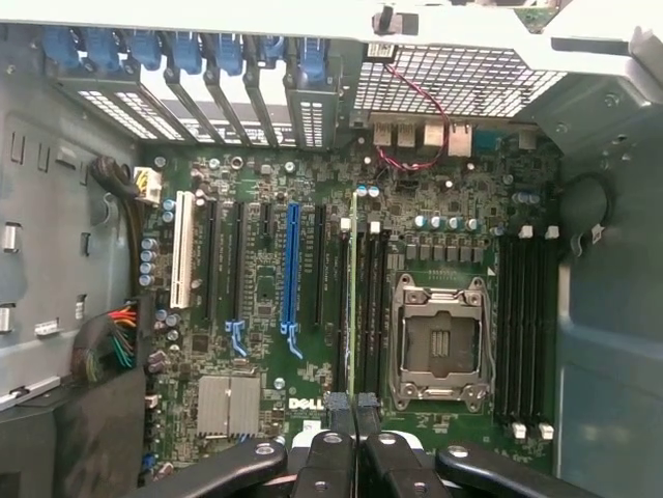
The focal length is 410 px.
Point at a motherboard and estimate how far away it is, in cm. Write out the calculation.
Location: (312, 275)
Edge pixels: (156, 297), (542, 301)
Size in pixels = √((542 − 156)² + (301 − 297)²) = 386 px
Actual size ≈ 29.6 cm
Distance from the camera = focal length × actual size ÷ size in pixels = 410 × 29.6 ÷ 386 = 31.4 cm
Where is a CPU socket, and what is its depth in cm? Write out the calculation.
Location: (440, 332)
Edge pixels: (438, 400), (441, 289)
Size in pixels = √((441 − 438)² + (400 − 289)²) = 111 px
Actual size ≈ 8.4 cm
Distance from the camera = focal length × actual size ÷ size in pixels = 410 × 8.4 ÷ 111 = 31.0 cm
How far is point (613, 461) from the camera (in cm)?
25.1
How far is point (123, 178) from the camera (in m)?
0.266
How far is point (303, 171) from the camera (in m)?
0.317
